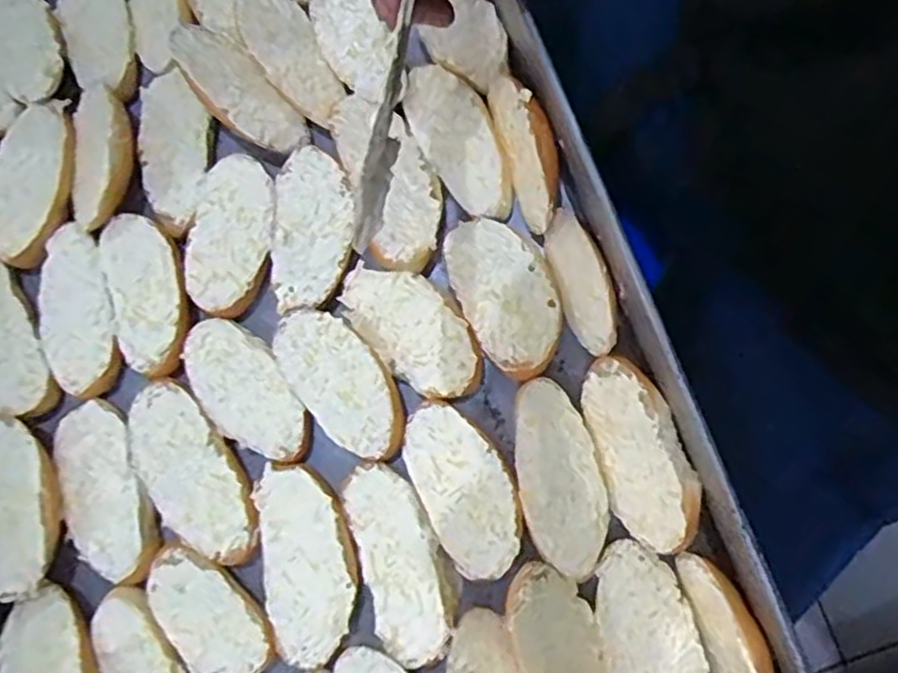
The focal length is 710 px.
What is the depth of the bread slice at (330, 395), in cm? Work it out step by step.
Opposite edges: (290, 313), (394, 455)
Physical size ≈ 9.1 cm
Size in the image = √((394 − 290)² + (455 − 313)²) = 176 px
Depth = focal length × physical size / size in the image = 710 × 9.1 / 176 = 36.7 cm
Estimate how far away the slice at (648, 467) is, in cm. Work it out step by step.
Opposite edges: (608, 356), (675, 554)
Physical size ≈ 10.3 cm
Size in the image = √((675 − 608)² + (554 − 356)²) = 209 px
Depth = focal length × physical size / size in the image = 710 × 10.3 / 209 = 35.0 cm
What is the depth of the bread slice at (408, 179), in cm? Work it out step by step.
Opposite edges: (356, 95), (415, 273)
Physical size ≈ 10.2 cm
Size in the image = √((415 − 356)² + (273 − 95)²) = 188 px
Depth = focal length × physical size / size in the image = 710 × 10.2 / 188 = 38.5 cm
